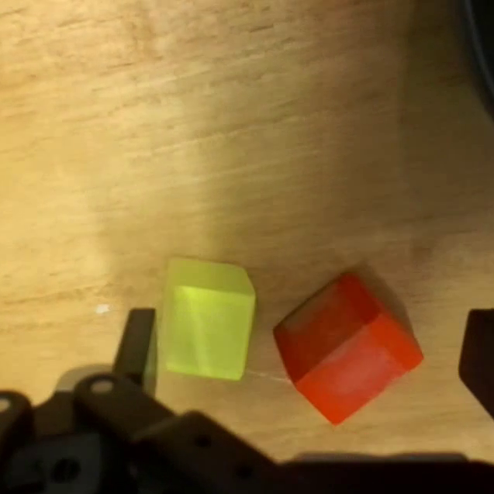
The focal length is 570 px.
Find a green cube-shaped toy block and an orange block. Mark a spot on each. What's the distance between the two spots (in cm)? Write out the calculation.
Green cube-shaped toy block: at (209, 299), depth ≈ 19.0 cm
Orange block: at (350, 350), depth ≈ 19.0 cm
Difference across the image ≈ 5.0 cm
Depth difference = 19.0 − 19.0 = 0.0 cm
Total distance = √(difference across the image² + depth difference²) = √(5.0² + 0.0²) = 5.0 cm
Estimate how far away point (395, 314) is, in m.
0.22
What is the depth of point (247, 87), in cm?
19.3
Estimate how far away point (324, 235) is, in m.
0.21
